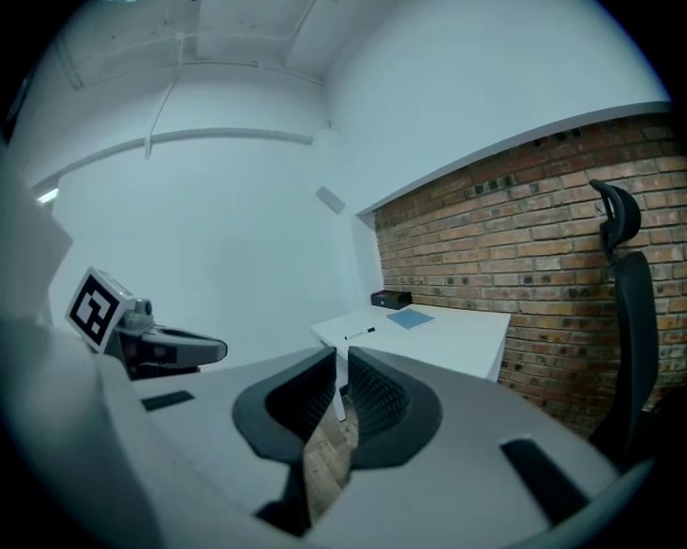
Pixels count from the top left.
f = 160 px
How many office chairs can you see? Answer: One chair
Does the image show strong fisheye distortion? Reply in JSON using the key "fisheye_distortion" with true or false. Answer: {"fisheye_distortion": true}
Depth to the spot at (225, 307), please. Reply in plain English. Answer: 31.7 inches or so.
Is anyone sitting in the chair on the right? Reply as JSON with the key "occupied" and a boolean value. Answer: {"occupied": false}
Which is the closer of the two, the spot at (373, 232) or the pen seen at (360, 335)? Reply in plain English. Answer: the pen seen at (360, 335)
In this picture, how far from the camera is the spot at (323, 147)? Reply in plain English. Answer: Its depth is about 43.7 inches.
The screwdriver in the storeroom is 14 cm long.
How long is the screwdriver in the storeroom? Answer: The screwdriver in the storeroom is 14 cm long.
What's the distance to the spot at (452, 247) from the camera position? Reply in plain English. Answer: It's 28.4 inches away.
